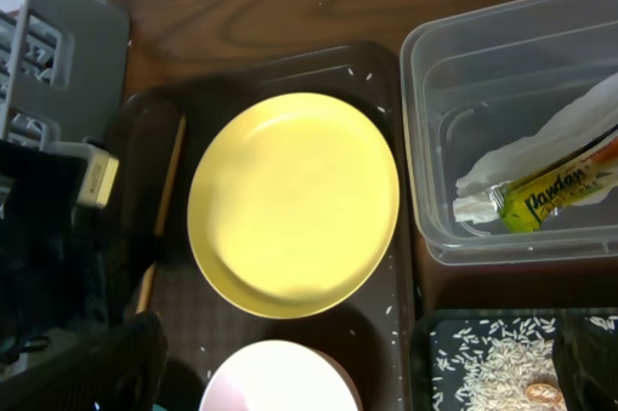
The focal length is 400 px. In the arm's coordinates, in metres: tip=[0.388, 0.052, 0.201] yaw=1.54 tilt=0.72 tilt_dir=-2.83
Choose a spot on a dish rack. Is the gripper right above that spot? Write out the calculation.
Dish rack: at (49, 63)
Where the gripper would land: (436, 316)
Error right in the image ≈ -0.335 m
Error up in the image ≈ 0.222 m
Image right, in the arm's axes = (cos(yaw), sin(yaw)) = (cos(1.54), sin(1.54)) = (0.031, 1.000)
Image up, in the arm's axes = (-sin(yaw), cos(yaw)) = (-1.000, 0.031)
Move = error right × image right + error up × image up = -0.335 × (0.031, 1.000) + 0.222 × (-1.000, 0.031) = (-0.232, -0.328) m
Target = tip + move = (0.388, 0.052) + (-0.232, -0.328) = (0.156, -0.276) m
Distance to move = √((-0.232)² + (-0.328)²) = 0.402 m
Lined up (within 0.02 m)? 0.402 ≥ 0.02, so no
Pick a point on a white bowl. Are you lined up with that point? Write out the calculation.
White bowl: at (278, 384)
Where the gripper would land: (436, 316)
Error right in the image ≈ -0.123 m
Error up in the image ≈ -0.054 m
Image right, in the arm's axes = (cos(yaw), sin(yaw)) = (cos(1.54), sin(1.54)) = (0.031, 1.000)
Image up, in the arm's axes = (-sin(yaw), cos(yaw)) = (-1.000, 0.031)
Move = error right × image right + error up × image up = -0.123 × (0.031, 1.000) + (-0.054) × (-1.000, 0.031) = (0.050, -0.125) m
Target = tip + move = (0.388, 0.052) + (0.050, -0.125) = (0.438, -0.073) m
Distance to move = √(0.050² + (-0.125)²) = 0.135 m
Lined up (within 0.02 m)? 0.135 ≥ 0.02, so no
